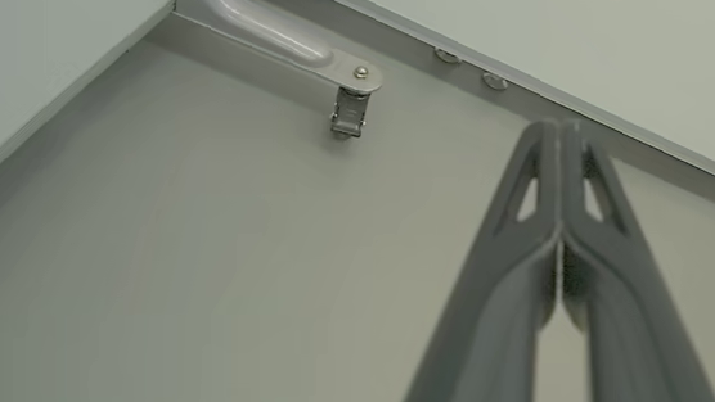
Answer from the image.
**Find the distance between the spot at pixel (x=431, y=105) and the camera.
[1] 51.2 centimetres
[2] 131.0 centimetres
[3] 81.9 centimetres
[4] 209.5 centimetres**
3

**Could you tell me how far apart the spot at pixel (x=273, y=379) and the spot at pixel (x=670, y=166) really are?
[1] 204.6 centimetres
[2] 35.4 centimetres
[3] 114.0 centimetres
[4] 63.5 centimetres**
4

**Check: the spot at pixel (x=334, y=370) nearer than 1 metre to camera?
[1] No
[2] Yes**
2

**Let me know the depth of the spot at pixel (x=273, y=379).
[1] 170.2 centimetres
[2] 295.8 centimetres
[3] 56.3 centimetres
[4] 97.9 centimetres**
3

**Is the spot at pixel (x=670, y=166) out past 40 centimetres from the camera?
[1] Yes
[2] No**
1

